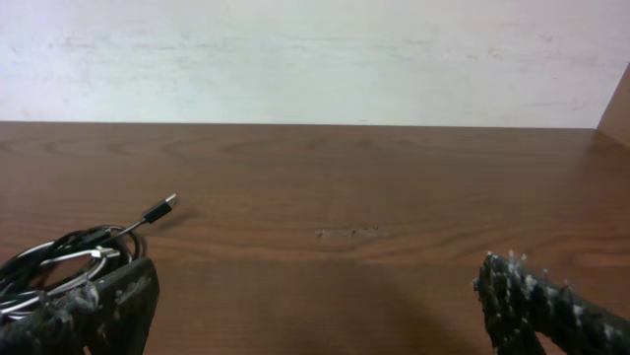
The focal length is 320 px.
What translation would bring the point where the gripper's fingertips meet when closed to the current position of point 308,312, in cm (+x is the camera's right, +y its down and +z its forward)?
(-0.3, 8.1, 17.9)

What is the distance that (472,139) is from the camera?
55.9cm

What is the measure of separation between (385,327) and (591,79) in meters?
0.598

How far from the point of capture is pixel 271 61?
55.0 centimetres

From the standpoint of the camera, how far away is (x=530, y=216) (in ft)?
1.247

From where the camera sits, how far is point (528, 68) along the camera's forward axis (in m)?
0.548

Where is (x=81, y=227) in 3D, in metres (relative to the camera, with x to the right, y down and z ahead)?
(-0.266, 0.059, 0.364)

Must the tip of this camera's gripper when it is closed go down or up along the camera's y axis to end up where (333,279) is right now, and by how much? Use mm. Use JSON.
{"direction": "down", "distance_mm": 63}

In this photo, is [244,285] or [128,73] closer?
[244,285]

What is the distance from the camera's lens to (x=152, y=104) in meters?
0.593

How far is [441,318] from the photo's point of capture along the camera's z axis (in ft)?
0.877

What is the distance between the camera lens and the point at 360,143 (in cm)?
54.3

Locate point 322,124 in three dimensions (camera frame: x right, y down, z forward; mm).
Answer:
(19, -97, 606)

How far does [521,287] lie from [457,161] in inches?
17.90

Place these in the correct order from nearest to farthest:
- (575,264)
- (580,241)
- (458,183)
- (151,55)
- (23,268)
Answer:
(23,268), (575,264), (580,241), (458,183), (151,55)

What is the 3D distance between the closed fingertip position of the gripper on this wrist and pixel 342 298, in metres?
0.206

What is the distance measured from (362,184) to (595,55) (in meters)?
0.472

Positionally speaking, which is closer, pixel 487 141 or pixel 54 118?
pixel 487 141

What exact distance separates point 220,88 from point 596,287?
575 mm

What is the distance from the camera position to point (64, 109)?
0.602 metres

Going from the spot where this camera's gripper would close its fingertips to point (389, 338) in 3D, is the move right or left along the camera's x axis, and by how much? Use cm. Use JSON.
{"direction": "right", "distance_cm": 6.2}

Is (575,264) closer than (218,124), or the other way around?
(575,264)

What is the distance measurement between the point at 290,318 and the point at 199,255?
121 mm

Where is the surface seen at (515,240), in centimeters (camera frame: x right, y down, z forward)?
(22.2, 7.0, 34.6)

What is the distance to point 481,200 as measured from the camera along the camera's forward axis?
0.407 m

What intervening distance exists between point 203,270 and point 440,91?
0.490 m

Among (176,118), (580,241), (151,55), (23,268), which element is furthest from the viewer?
(176,118)
